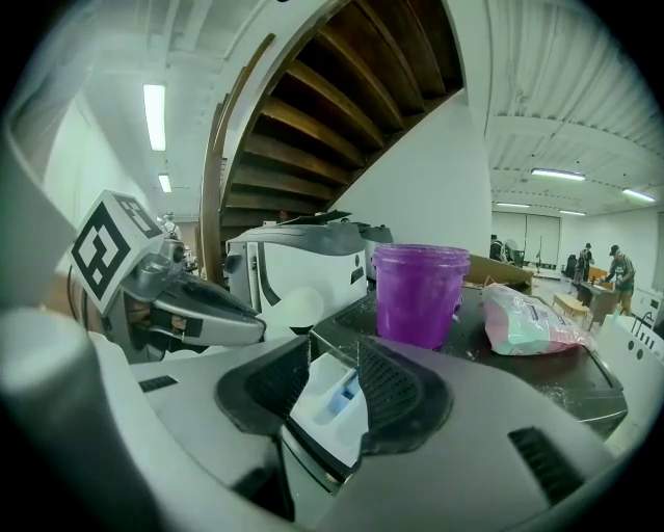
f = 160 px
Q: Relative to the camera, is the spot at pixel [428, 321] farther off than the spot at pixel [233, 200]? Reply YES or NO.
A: NO
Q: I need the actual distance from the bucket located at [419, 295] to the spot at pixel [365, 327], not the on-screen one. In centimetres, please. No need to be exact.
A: ~14 cm
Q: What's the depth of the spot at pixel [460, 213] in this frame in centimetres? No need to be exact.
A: ~109 cm
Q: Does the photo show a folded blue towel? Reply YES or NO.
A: NO
